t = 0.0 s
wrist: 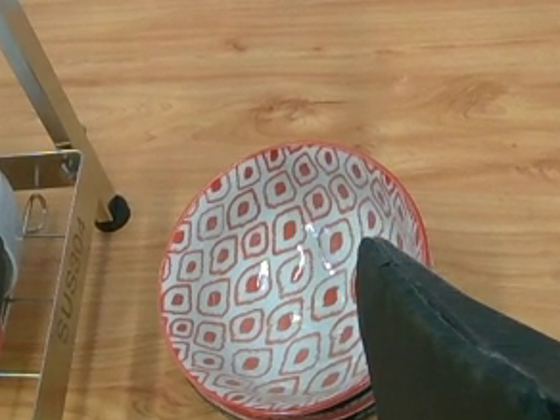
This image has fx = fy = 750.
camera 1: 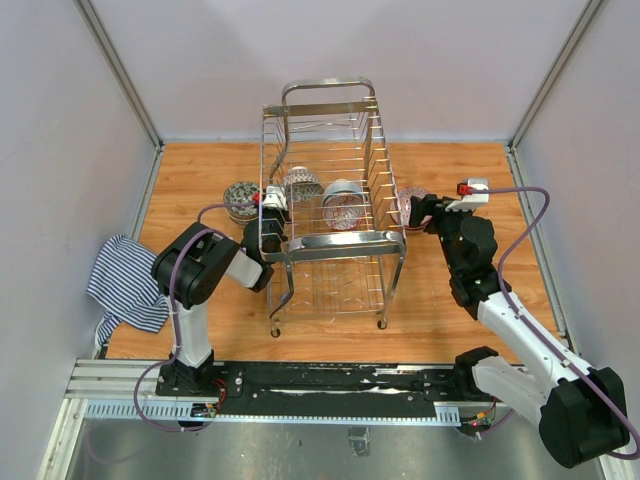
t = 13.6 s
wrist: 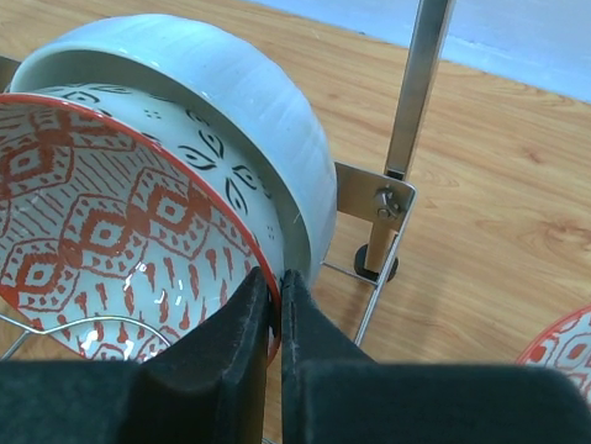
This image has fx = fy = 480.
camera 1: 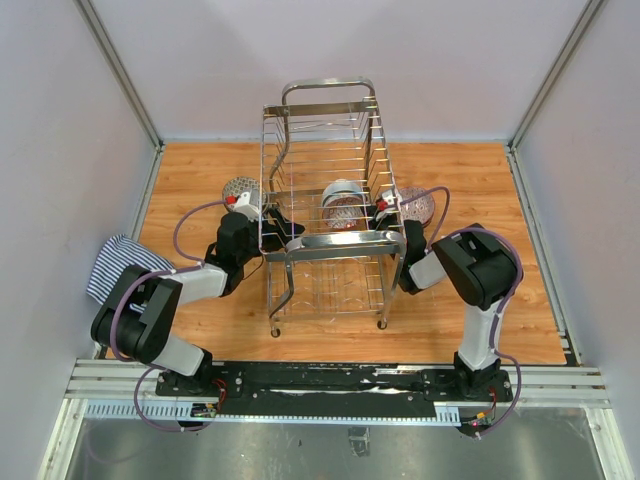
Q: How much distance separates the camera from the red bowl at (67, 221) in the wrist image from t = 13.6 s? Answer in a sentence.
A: In camera coordinates, the red bowl at (67, 221) in the wrist image from t = 13.6 s has a depth of 17.8 cm.
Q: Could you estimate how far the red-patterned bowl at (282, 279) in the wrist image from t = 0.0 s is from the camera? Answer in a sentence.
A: The camera sees the red-patterned bowl at (282, 279) in the wrist image from t = 0.0 s at a depth of 36.0 cm.
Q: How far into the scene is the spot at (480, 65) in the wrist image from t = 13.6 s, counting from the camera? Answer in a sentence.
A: Looking through the camera, the spot at (480, 65) in the wrist image from t = 13.6 s is about 41.4 cm away.
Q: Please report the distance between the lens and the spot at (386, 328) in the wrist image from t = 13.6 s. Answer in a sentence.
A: Along the camera's viewing axis, the spot at (386, 328) in the wrist image from t = 13.6 s is 24.2 cm out.
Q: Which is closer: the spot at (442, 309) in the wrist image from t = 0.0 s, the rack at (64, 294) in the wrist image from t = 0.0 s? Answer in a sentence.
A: Measured from the camera, the closer of the spot at (442, 309) in the wrist image from t = 0.0 s and the rack at (64, 294) in the wrist image from t = 0.0 s is the spot at (442, 309) in the wrist image from t = 0.0 s.
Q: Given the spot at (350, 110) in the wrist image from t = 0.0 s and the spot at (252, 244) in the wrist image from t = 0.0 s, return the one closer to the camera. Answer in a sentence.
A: Out of the spot at (350, 110) in the wrist image from t = 0.0 s and the spot at (252, 244) in the wrist image from t = 0.0 s, closest to the camera is the spot at (252, 244) in the wrist image from t = 0.0 s.
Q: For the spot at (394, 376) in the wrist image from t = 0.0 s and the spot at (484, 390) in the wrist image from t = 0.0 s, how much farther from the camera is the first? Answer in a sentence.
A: The spot at (394, 376) in the wrist image from t = 0.0 s is farther from the camera than the spot at (484, 390) in the wrist image from t = 0.0 s by 3.8 cm.
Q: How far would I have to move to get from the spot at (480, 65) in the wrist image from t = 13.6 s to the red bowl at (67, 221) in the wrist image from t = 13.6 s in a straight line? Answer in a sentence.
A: The distance of the spot at (480, 65) in the wrist image from t = 13.6 s from the red bowl at (67, 221) in the wrist image from t = 13.6 s is about 36.7 cm.
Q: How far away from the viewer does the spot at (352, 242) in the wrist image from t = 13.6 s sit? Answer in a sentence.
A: Measured from the camera, the spot at (352, 242) in the wrist image from t = 13.6 s is 27.7 cm away.
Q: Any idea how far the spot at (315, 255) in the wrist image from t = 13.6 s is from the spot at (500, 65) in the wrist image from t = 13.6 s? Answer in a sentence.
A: The distance of the spot at (315, 255) in the wrist image from t = 13.6 s from the spot at (500, 65) in the wrist image from t = 13.6 s is about 34.4 cm.
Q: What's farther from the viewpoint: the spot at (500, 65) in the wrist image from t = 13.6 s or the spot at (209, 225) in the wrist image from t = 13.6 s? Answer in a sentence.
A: Of the spot at (500, 65) in the wrist image from t = 13.6 s and the spot at (209, 225) in the wrist image from t = 13.6 s, the more distant from the viewpoint is the spot at (500, 65) in the wrist image from t = 13.6 s.
